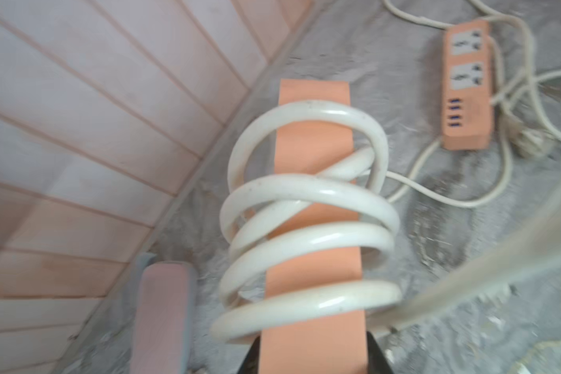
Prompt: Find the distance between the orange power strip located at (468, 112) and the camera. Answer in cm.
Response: Around 31.0 cm.

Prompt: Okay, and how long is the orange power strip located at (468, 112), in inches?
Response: Around 6.4 in.

